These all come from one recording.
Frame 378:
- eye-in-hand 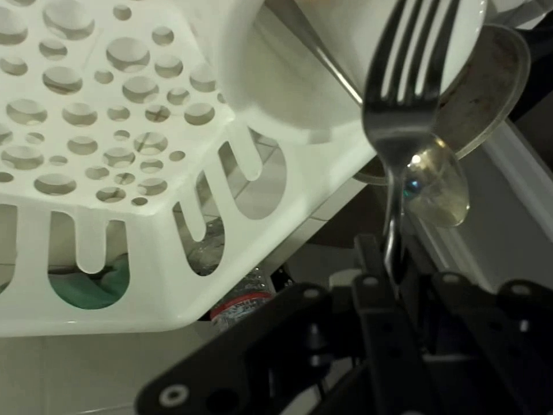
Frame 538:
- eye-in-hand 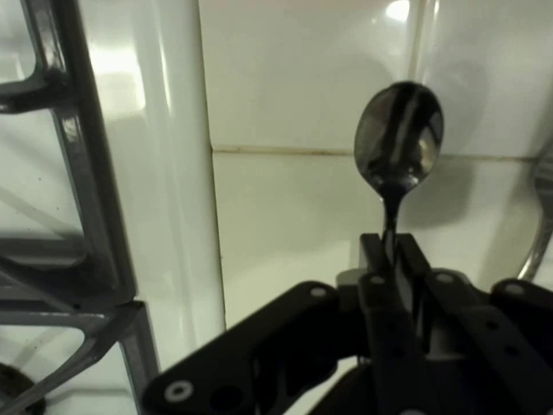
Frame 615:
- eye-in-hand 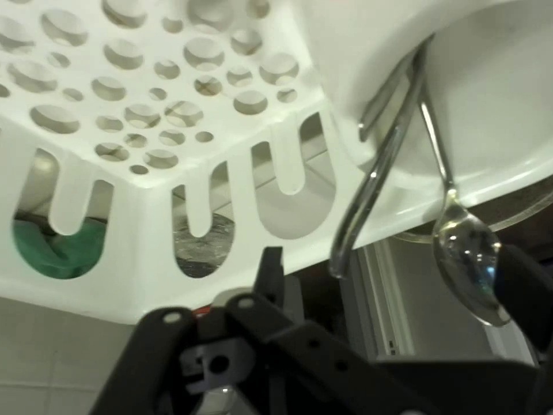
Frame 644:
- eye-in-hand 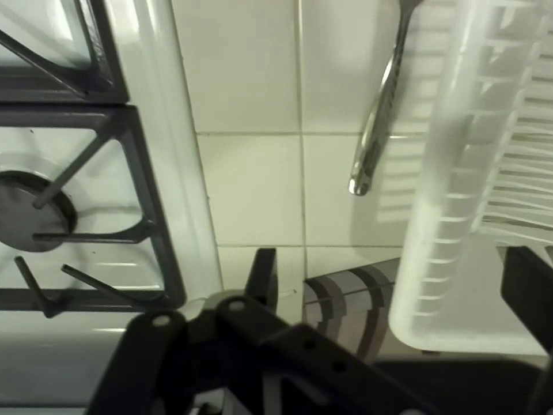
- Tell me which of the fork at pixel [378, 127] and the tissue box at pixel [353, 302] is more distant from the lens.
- The tissue box.
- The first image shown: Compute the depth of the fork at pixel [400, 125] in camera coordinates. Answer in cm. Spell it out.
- Fourteen centimetres.
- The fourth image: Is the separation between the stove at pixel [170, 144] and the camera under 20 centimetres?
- No.
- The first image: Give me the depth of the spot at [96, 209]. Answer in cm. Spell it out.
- Thirty-eight centimetres.
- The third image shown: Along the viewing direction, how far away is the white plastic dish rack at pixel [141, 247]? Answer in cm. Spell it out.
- Thirty-four centimetres.
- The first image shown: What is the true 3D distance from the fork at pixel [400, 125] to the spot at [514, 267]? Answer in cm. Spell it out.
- One hundred twenty-two centimetres.
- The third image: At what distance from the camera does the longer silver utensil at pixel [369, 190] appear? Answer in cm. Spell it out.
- Nineteen centimetres.
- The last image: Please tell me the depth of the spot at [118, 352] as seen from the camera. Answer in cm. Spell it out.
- Ten centimetres.
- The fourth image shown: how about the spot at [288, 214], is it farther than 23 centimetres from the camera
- Yes.
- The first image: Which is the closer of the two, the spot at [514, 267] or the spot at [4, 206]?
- The spot at [4, 206].
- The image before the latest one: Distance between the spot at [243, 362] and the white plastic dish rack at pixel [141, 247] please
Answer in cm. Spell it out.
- Twenty-four centimetres.
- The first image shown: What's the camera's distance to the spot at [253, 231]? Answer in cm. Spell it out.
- Thirty-one centimetres.
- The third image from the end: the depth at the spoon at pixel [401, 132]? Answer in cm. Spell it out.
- Fifteen centimetres.
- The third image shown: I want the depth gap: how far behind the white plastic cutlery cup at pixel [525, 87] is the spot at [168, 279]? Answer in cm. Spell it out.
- Twelve centimetres.
